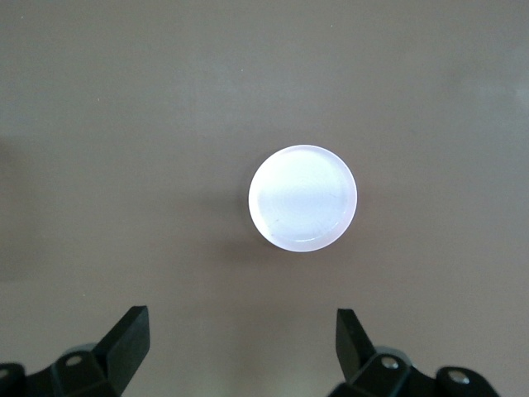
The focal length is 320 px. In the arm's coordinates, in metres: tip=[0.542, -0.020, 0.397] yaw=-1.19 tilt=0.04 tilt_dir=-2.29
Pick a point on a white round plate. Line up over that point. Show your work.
White round plate: at (302, 196)
Spot straight below the gripper: (253, 200)
Error right in the image ≈ 0.084 m
Error up in the image ≈ 0.005 m
Image right, in the arm's axes = (cos(yaw), sin(yaw)) = (cos(-1.19), sin(-1.19)) = (0.372, -0.928)
Image up, in the arm's axes = (-sin(yaw), cos(yaw)) = (0.928, 0.372)
Move = error right × image right + error up × image up = 0.084 × (0.372, -0.928) + 0.005 × (0.928, 0.372) = (0.036, -0.076) m
New position = tip + move = (0.542, -0.020) + (0.036, -0.076) = (0.578, -0.096) m
Distance to move = √(0.036² + (-0.076)²) = 0.084 m
Lined up before the move (within 0.02 m)? 0.084 ≥ 0.02, so no
